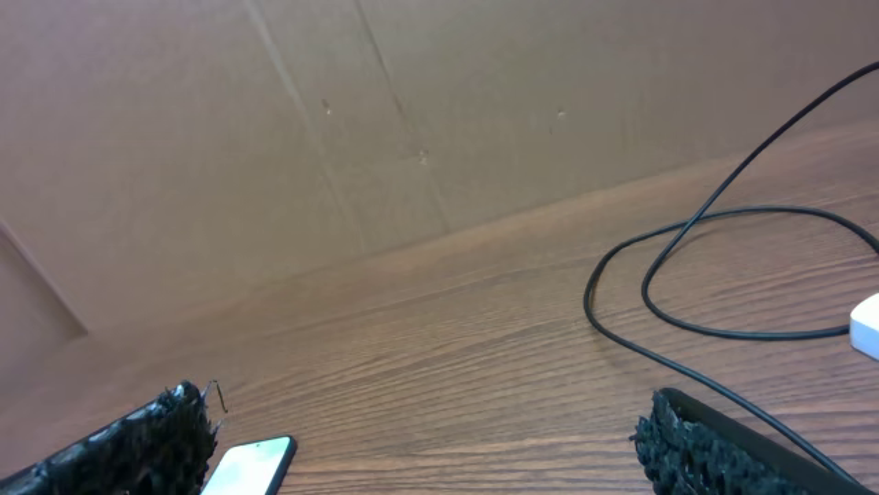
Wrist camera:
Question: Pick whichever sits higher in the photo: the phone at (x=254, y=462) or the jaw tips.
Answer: the jaw tips

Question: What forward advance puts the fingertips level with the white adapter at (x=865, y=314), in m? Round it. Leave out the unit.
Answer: 0.15

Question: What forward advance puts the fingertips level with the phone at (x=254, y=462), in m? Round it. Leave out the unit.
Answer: 0.19

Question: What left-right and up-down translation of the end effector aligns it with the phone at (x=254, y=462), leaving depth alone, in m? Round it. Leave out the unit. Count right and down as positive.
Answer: -0.16, 0.25

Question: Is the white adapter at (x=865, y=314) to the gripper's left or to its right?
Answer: right

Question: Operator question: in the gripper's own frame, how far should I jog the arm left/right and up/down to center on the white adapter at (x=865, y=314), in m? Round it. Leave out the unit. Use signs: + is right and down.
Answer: 0.25, 0.07

